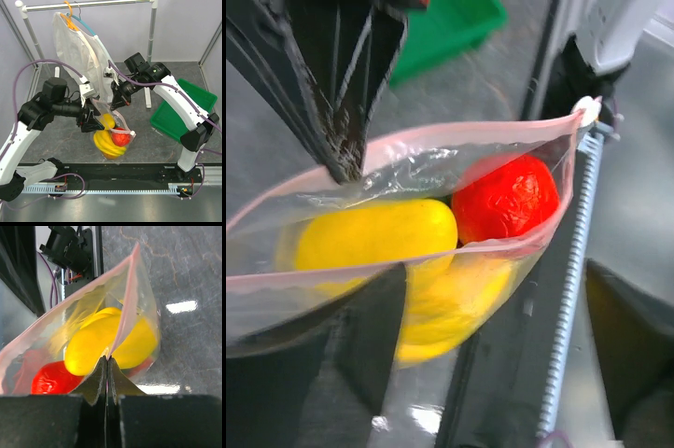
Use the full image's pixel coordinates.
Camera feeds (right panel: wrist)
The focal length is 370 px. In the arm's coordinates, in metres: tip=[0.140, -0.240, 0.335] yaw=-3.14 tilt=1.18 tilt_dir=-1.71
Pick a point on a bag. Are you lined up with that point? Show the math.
Bag: pixel (382, 167)
Where the gripper would land if lowered straight down: (457, 288)
Error right in the image: about -0.048 m
Error up in the image: about 0.058 m
Image right, in the arm's axes = (cos(yaw), sin(yaw)) = (cos(-3.14), sin(-3.14)) = (-1.000, -0.002)
Image up, in the arm's axes = (-sin(yaw), cos(yaw)) = (0.002, -1.000)
Move = error right * image right + error up * image up = -0.048 * (-1.000, -0.002) + 0.058 * (0.002, -1.000) = (0.048, -0.058) m
New position = tip + move = (0.140, -0.240) + (0.048, -0.058) = (0.188, -0.298) m
Length of the move = sqrt(0.048^2 + (-0.058)^2) = 0.075 m
Lined up (within 0.02 m)? 0.075 >= 0.02, so no
